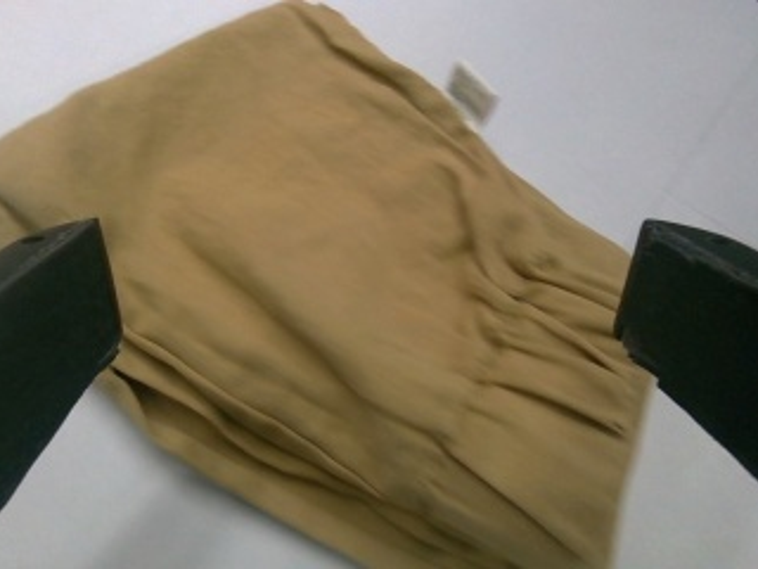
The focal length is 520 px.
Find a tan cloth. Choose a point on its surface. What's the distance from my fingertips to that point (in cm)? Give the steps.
Where the fingertips would meet: pixel (352, 262), depth ≈ 10.8 cm
Tan cloth: pixel (373, 363), depth ≈ 13.6 cm
Ahead = object depth - fingertip depth = 13.6 - 10.8 = 2.8 cm
Right of the fingertips ≈ 0.7 cm
Down from the fingertips ≈ 2.6 cm
Distance = √(ahead² + right² + down²) = √(2.8² + 0.7² + 2.6²) = 3.9 cm
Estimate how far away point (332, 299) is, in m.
0.154
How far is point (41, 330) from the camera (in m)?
0.069
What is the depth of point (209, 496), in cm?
14.3
